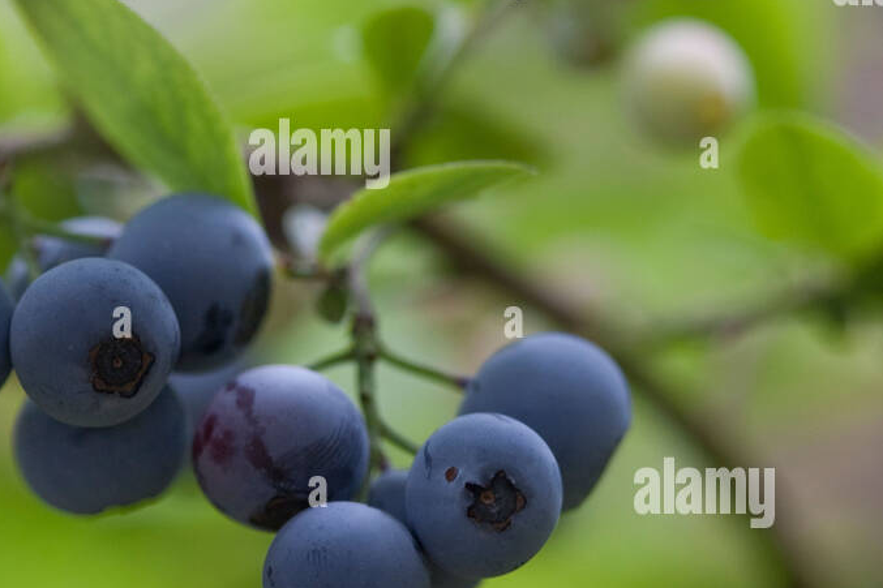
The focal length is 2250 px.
open gripper how much for the blueberry at 279,443 (centimeters)?
-> 1.1 cm.
need distance the blueberry at 279,443 to the cluster of blueberry at 252,424
I need it in centimeters.
-> 0.2 cm.
